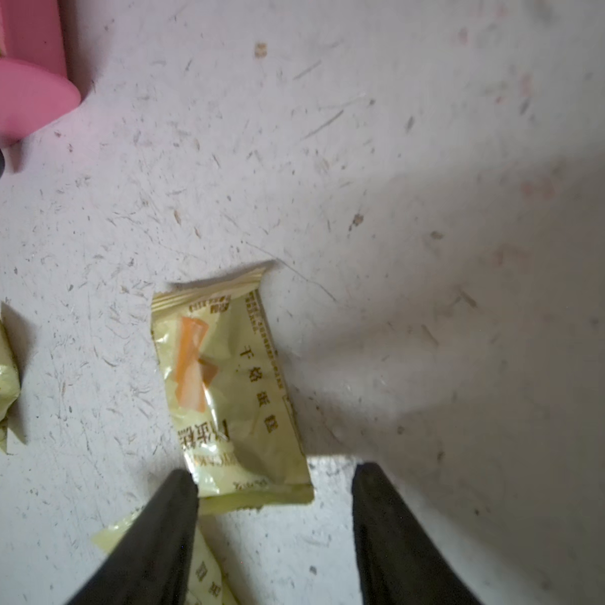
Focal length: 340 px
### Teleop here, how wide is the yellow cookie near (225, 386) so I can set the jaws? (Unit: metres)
0.043 metres

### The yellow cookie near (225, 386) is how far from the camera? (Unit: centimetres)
11.2 centimetres

